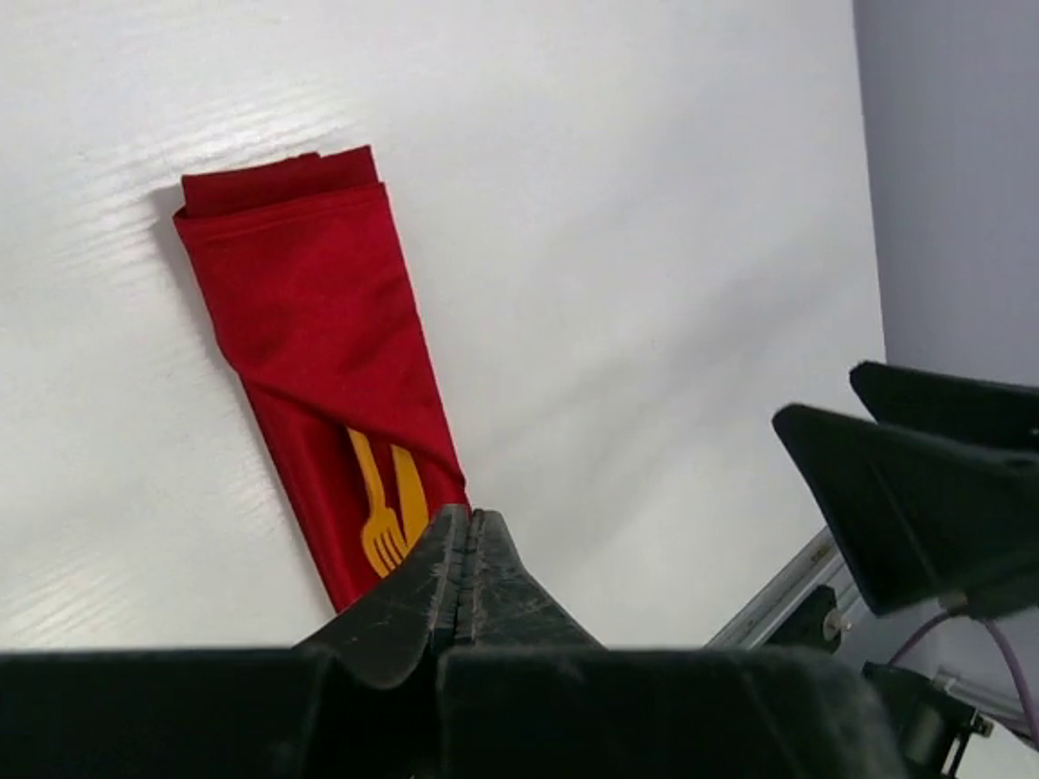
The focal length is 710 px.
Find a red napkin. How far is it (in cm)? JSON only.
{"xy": [290, 241], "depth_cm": 27.7}
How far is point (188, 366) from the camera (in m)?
0.284
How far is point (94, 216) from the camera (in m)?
0.257
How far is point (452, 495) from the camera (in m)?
0.353
